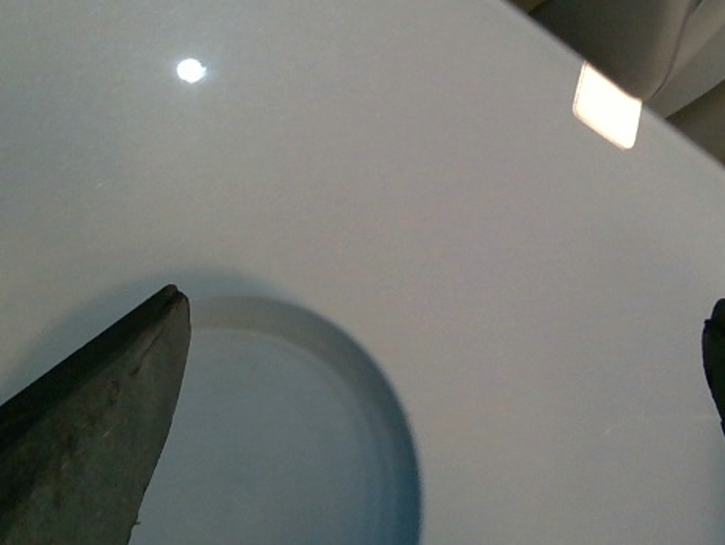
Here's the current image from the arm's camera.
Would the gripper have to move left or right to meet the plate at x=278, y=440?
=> left
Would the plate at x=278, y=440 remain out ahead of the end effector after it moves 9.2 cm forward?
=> yes
